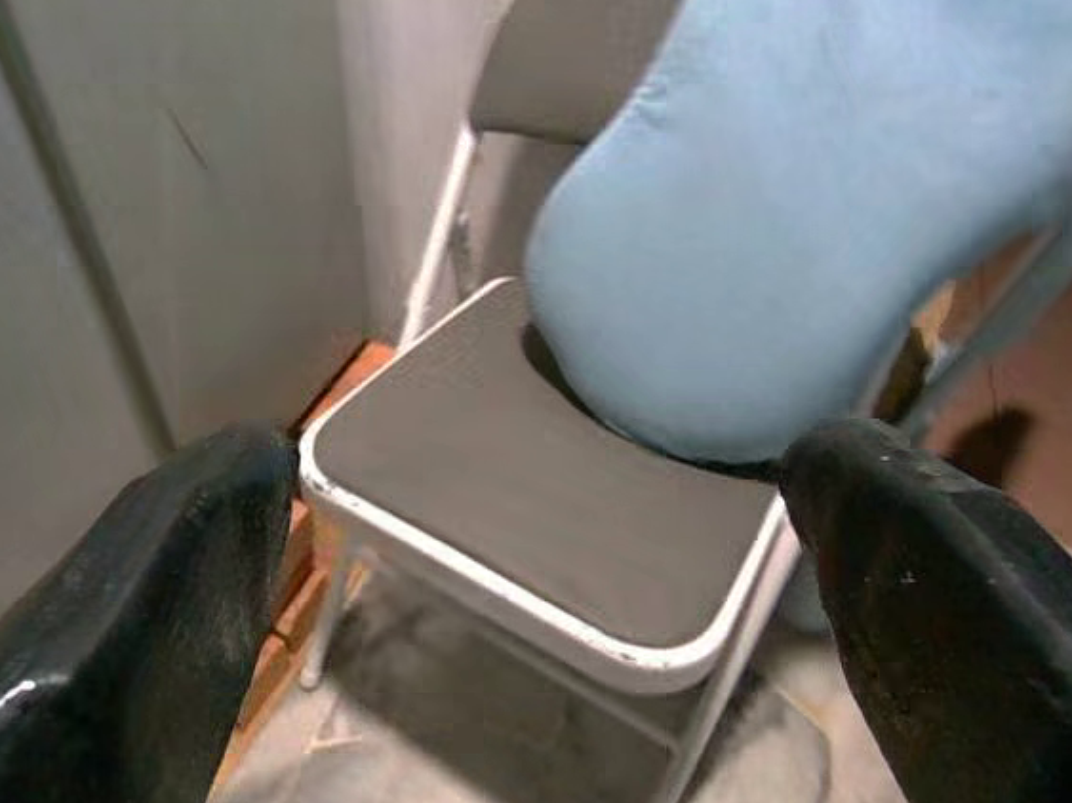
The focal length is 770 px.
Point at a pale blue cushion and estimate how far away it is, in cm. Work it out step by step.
Pixel: (840, 128)
Opposite edges: (676, 18), (935, 286)
Apparent span = sqrt((935 - 676)**2 + (286 - 18)**2) = 373 px
True span ~ 28.3 cm
Depth = focal length * true span / apparent span = 770 * 28.3 / 373 = 58.4 cm
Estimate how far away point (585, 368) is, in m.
0.679
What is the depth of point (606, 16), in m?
0.668
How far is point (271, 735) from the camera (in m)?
0.898
